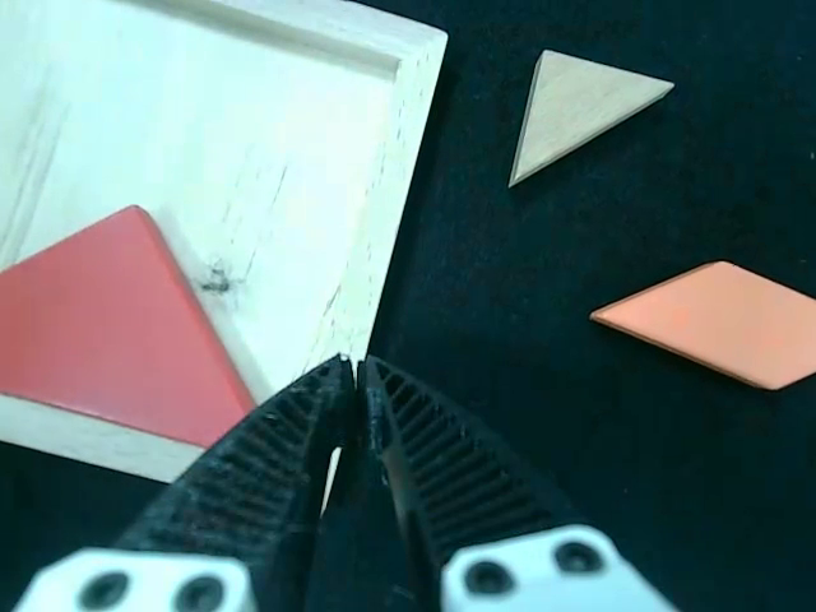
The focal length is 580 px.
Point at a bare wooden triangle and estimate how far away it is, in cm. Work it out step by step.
Position in the image: (580, 109)
Edge pixels: (542, 51), (593, 138)
Apparent size = sqrt((593 - 542)**2 + (138 - 51)**2) = 101 px
Physical size ~ 2.6 cm
Depth = focal length * physical size / apparent size = 580 * 2.6 / 101 = 14.9 cm
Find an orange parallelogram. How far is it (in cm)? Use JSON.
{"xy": [714, 321], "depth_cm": 14.6}
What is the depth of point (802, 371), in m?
0.148
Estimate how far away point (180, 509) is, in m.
0.087
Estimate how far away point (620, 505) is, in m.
0.151
